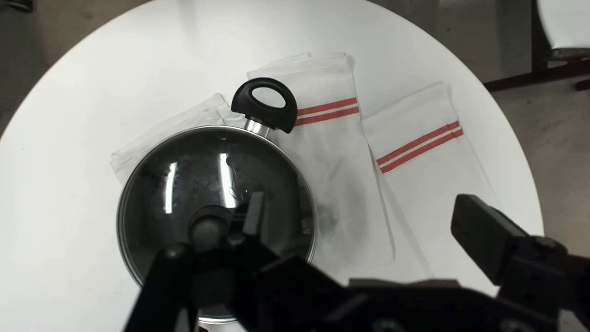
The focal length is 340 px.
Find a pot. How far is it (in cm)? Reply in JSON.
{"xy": [218, 163], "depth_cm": 41.2}
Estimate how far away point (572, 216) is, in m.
1.388
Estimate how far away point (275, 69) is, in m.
0.499
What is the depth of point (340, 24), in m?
0.513
